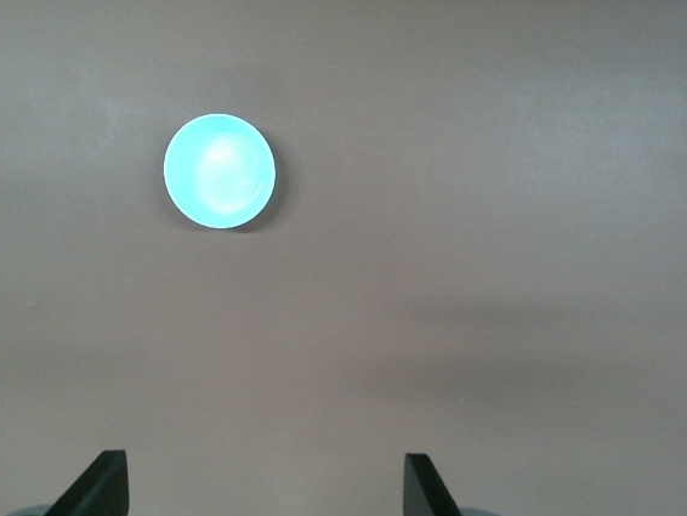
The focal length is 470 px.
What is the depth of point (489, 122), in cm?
53.5
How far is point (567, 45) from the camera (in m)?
0.52
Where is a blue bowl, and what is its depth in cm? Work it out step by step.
Pixel: (221, 171)
Endpoints: (219, 114), (219, 228)
Size in the image = 228 - 114 = 114 px
True size ≈ 12.4 cm
Depth = focal length * true size / size in the image = 470 * 12.4 / 114 = 51.1 cm
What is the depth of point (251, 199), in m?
0.54
